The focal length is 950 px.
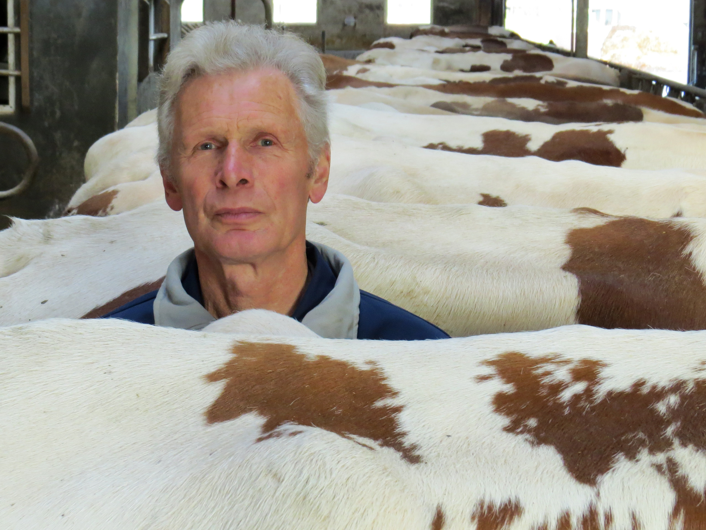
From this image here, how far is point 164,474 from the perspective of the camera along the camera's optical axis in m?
1.10

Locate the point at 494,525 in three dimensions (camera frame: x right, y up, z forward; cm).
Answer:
(16, -30, 111)

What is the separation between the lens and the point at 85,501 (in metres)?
1.07

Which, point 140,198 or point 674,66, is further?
point 674,66

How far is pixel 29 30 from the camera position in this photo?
6.75 metres

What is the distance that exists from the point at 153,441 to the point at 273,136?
0.82 meters

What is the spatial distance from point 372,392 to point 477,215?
1656 millimetres

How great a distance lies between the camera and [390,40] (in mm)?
14805

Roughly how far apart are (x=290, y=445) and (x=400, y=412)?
0.19m

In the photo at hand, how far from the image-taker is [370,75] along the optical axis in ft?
29.4

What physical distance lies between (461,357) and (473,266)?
47.5 inches

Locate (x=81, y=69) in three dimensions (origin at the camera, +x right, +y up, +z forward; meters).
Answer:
(-1.96, 1.41, 6.81)

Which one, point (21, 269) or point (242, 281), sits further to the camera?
point (21, 269)

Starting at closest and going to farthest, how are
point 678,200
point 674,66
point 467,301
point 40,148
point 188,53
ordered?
1. point 188,53
2. point 467,301
3. point 678,200
4. point 40,148
5. point 674,66

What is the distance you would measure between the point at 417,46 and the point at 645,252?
12.1m

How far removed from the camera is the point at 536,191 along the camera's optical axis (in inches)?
147

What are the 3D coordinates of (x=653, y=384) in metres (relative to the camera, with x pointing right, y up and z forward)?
(0.41, -0.16, 1.30)

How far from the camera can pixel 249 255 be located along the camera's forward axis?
1807 millimetres

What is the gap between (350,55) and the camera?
2133 centimetres

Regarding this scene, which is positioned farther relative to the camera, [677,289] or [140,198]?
[140,198]

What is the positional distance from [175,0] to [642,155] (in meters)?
5.80

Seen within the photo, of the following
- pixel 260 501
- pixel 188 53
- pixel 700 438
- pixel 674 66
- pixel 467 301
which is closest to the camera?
pixel 260 501

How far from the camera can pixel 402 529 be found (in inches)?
41.2
